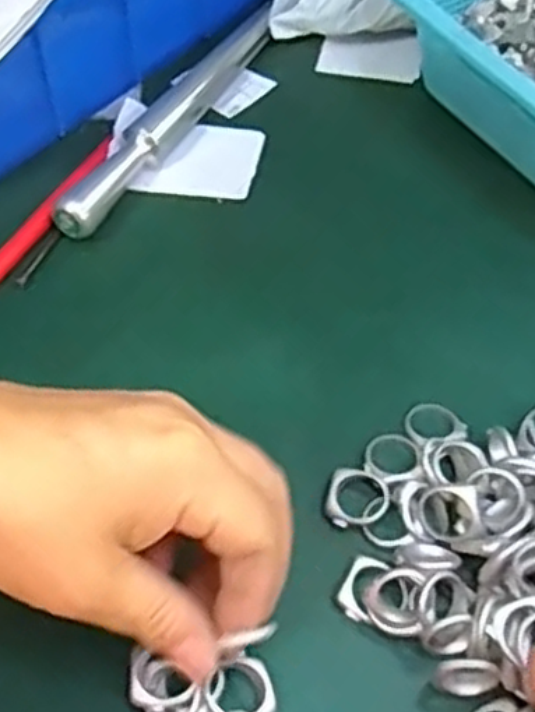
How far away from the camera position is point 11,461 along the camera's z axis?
23.8 centimetres

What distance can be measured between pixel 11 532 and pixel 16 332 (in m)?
0.159

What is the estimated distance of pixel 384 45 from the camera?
493 mm

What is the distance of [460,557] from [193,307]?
154 millimetres

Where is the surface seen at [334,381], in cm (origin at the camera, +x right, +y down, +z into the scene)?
(2.7, 1.0, 37.3)

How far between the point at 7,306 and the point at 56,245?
0.131 feet

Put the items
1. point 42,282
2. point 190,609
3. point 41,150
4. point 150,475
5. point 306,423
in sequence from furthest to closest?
point 41,150
point 42,282
point 306,423
point 190,609
point 150,475

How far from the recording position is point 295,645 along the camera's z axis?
0.309m

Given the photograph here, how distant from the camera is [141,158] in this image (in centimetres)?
42.9

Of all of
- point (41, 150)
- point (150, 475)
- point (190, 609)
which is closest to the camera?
point (150, 475)

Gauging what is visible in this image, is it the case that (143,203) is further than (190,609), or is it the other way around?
(143,203)

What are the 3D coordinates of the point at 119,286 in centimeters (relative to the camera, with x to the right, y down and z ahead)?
(-6.7, -3.1, 40.2)

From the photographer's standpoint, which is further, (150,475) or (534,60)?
(534,60)

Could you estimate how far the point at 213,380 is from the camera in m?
0.372

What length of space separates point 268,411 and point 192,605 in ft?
0.358

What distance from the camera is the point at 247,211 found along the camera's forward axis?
42.6 centimetres

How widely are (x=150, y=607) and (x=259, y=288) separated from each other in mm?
175

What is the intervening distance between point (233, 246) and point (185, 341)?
0.058m

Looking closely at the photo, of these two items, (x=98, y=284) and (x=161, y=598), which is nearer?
(x=161, y=598)

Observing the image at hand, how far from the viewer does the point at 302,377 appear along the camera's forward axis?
0.374 meters

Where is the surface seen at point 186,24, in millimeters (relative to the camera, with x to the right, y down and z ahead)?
(-45, -183, 483)

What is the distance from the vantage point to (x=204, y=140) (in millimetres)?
454

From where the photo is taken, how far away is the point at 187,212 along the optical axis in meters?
0.427
